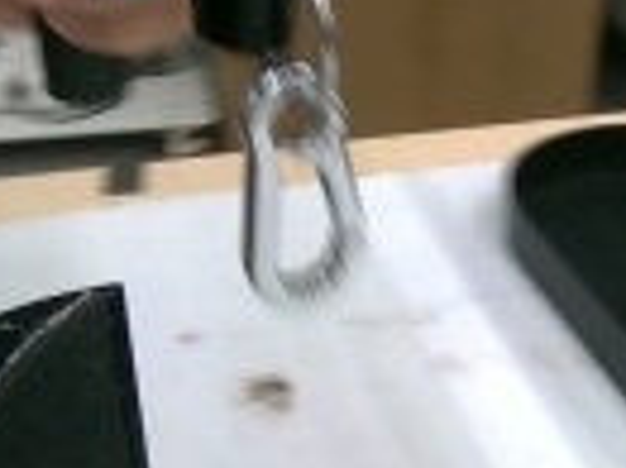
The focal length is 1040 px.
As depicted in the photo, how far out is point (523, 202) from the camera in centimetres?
53.5

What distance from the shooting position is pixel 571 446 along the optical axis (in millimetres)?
374

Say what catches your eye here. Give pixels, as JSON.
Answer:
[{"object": "carabiner", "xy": [303, 207]}]

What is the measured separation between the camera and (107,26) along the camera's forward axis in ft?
0.927

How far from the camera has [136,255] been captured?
51.3cm

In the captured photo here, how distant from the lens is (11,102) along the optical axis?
87.75 inches

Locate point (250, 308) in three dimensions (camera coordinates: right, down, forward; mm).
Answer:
(-25, 33, 469)

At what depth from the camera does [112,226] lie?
54.0cm

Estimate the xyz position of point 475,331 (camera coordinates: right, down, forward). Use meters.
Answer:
(0.070, 0.042, 0.442)

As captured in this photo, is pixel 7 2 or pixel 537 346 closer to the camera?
pixel 7 2

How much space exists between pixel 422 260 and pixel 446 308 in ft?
0.141

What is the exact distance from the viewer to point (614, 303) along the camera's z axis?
0.455 metres

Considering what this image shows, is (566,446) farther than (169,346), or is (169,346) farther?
(169,346)

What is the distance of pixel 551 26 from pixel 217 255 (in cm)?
163.6

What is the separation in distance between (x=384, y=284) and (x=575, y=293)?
9.4cm

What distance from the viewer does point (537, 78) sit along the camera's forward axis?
2.051m
